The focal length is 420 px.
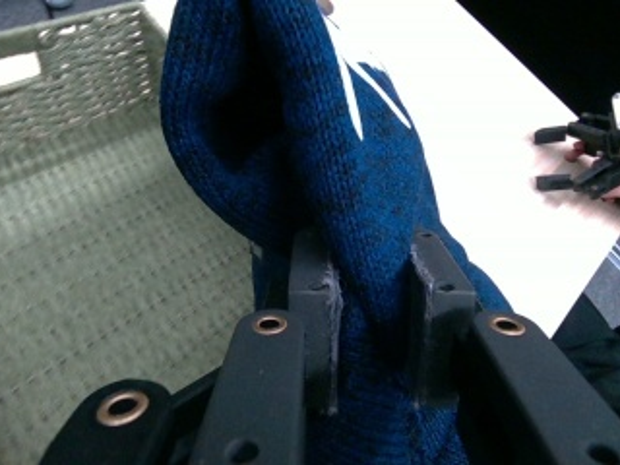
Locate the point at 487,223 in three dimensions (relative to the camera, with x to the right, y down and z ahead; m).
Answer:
(0.215, -0.011, 0.500)

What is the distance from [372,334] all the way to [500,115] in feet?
1.977

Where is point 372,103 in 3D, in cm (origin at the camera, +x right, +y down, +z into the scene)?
(1.9, -3.9, 12.7)

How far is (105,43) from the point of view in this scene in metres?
0.349

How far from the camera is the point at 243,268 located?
389 mm

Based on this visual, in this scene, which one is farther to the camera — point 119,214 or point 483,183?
point 483,183

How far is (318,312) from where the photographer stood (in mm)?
78

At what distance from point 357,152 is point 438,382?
0.160 feet

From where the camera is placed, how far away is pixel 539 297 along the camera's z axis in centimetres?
47.5

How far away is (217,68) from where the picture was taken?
90 millimetres

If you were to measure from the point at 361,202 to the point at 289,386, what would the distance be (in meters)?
0.042

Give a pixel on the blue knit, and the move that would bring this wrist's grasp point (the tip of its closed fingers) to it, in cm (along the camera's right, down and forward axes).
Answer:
[341,175], offset (-0.8, -1.8, -2.7)

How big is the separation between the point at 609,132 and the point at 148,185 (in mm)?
542

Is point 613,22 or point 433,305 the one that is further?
point 613,22

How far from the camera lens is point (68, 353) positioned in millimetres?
324

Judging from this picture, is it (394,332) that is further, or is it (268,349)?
(394,332)

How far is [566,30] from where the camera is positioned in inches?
29.31

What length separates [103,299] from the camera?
34.7 cm
